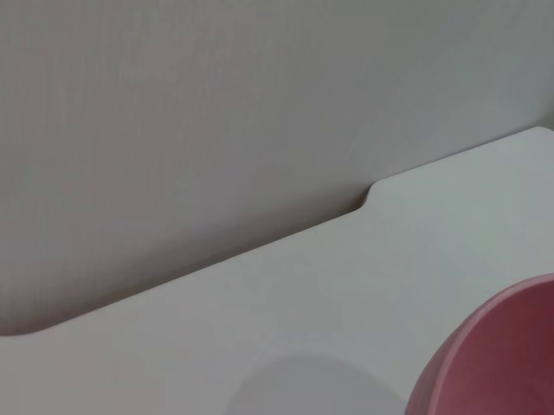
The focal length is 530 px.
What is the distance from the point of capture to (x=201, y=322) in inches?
14.22

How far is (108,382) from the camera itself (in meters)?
0.312

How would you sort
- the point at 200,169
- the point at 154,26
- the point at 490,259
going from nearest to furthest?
the point at 154,26 → the point at 200,169 → the point at 490,259

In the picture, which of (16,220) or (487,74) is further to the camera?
(487,74)

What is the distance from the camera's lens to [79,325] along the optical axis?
1.103 ft

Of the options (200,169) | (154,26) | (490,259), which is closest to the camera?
(154,26)

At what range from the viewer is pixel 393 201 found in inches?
20.71

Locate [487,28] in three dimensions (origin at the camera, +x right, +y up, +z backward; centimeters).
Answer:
(19.3, 16.2, -47.5)

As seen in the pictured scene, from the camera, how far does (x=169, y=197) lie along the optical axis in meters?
0.359

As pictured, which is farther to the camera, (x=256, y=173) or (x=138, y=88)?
(x=256, y=173)

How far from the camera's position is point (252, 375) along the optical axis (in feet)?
1.116

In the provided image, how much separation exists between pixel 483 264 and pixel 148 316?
30.7 cm

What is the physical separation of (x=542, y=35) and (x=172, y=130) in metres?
0.437

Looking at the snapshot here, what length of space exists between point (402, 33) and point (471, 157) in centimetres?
28.2

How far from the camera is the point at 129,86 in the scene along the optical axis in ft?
0.912

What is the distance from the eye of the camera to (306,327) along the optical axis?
1.248 feet

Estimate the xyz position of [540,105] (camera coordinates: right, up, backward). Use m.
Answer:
(0.352, 0.136, -0.696)

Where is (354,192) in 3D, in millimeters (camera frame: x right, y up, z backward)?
(84, 18, -530)

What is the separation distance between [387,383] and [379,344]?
31 mm

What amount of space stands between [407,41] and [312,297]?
0.211 meters

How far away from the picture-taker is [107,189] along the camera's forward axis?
1.045ft

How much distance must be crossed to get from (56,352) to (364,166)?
315 millimetres

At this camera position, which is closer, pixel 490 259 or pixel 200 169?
pixel 200 169
